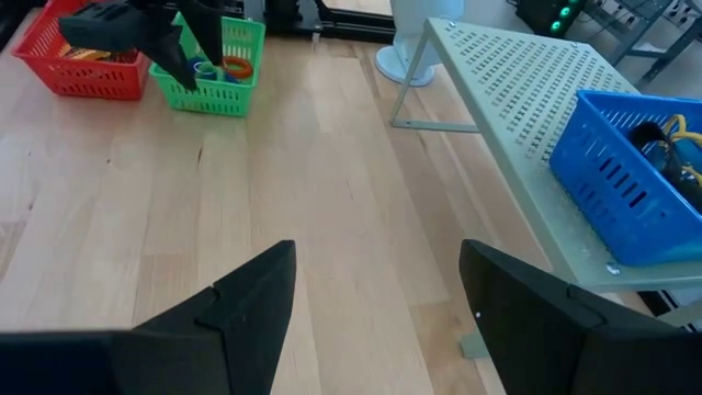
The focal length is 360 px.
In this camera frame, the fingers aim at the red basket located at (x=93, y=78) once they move up.
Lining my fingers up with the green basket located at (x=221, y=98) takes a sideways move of 0.164 metres left.
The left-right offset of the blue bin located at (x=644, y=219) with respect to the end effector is 0.157 metres right.
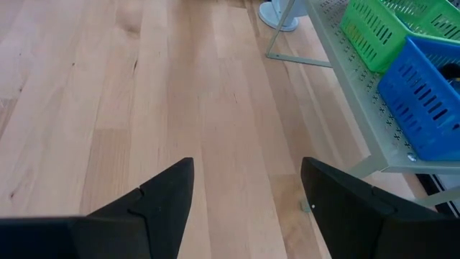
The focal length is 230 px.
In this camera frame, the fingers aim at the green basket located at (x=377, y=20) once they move up.
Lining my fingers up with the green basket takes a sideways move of 0.151 metres right.
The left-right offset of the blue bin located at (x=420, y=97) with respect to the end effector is 0.159 metres right.
